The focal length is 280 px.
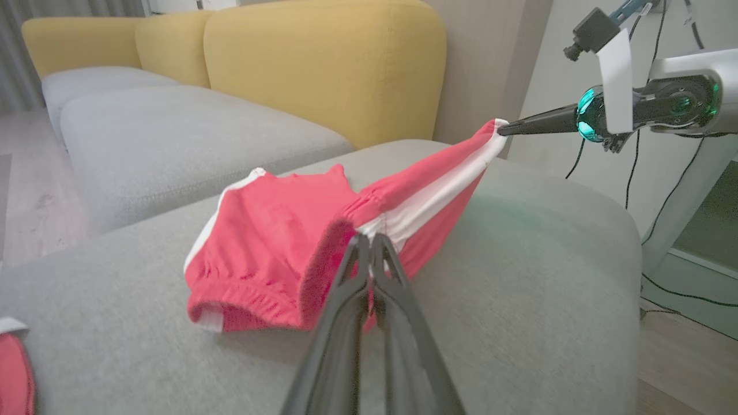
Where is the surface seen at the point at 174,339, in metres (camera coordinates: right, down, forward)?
(-0.132, 0.081, 0.187)

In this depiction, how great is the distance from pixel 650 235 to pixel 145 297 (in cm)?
116.6

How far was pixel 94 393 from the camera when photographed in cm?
15.4

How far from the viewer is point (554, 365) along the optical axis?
0.643 ft

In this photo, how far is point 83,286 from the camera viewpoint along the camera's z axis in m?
0.223

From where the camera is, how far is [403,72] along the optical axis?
0.723 metres

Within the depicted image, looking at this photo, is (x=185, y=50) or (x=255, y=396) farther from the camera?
(x=185, y=50)

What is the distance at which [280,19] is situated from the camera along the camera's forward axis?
35.08 inches

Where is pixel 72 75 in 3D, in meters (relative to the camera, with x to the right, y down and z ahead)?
(-1.666, -0.820, 1.481)

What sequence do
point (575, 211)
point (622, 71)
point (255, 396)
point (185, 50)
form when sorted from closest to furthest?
point (255, 396), point (622, 71), point (575, 211), point (185, 50)

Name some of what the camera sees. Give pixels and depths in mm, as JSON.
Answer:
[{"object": "yellow sofa", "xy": [322, 63], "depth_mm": 803}]

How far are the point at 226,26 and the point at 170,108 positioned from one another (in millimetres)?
572

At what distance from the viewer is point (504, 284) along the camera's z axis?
258mm

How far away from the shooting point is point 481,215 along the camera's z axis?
0.360 m

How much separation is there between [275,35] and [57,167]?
1.261 meters

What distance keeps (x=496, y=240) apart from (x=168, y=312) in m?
0.316

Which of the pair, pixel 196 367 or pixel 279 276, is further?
pixel 279 276

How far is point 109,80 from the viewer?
4.251ft
